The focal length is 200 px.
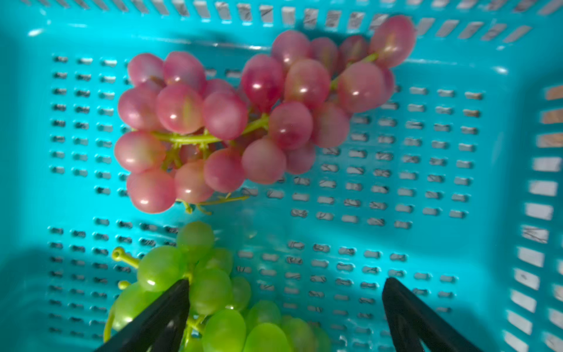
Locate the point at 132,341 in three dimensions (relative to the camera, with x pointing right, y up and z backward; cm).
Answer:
(-4.7, -4.7, -6.0)

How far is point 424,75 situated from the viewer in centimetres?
11.2

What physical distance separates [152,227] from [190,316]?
6.0 cm

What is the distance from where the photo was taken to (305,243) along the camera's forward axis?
0.120 metres

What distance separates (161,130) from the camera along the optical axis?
3.63 inches

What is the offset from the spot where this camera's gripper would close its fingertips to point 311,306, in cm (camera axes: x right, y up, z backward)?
(1.6, -2.4, -2.7)

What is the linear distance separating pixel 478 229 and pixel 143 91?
0.189 m

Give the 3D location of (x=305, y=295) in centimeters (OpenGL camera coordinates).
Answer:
(1.3, -6.8, -12.2)

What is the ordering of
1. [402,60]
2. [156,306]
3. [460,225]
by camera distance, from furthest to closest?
1. [460,225]
2. [402,60]
3. [156,306]

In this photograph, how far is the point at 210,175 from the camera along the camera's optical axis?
87mm

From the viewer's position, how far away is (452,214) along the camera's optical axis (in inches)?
4.57

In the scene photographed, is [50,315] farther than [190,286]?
Yes

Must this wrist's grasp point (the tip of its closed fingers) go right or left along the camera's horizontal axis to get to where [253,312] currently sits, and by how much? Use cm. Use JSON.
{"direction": "left", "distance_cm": 1.8}

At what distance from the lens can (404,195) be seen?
117 mm

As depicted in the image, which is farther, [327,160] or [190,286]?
[327,160]

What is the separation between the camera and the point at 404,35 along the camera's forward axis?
88mm

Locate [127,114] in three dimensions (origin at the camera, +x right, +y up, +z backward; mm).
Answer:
(-69, 26, -87)

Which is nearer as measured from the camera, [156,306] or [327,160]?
[156,306]

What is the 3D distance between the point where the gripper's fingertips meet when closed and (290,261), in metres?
0.026

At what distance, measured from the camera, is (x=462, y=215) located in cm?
11.6

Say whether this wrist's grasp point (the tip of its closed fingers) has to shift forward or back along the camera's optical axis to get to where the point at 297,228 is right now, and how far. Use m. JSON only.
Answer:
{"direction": "forward", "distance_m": 0.025}

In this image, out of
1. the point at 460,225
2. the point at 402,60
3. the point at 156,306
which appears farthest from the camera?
the point at 460,225

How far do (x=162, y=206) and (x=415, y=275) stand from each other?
145mm

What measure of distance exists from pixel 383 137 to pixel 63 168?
19.9 centimetres

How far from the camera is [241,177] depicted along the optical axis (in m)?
0.091

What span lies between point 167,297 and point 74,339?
0.392 ft

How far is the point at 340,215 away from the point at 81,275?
0.563 ft
